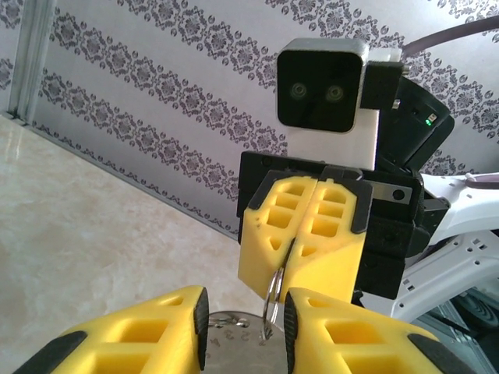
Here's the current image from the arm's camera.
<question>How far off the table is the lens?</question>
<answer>38.1 centimeters</answer>
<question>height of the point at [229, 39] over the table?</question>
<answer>34.9 centimeters</answer>
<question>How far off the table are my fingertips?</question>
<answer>31.6 centimeters</answer>
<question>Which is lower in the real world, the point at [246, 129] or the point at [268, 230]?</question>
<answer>the point at [246, 129]</answer>
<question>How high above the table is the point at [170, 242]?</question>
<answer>0.0 centimeters</answer>
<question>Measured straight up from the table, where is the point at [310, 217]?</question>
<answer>33.3 centimeters</answer>
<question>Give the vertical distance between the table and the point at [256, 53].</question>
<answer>35.2 centimeters</answer>
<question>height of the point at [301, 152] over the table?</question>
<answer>33.7 centimeters</answer>
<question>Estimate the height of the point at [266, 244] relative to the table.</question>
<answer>32.0 centimeters</answer>
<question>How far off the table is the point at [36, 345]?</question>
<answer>0.0 centimeters</answer>
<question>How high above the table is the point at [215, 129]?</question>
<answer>17.3 centimeters</answer>
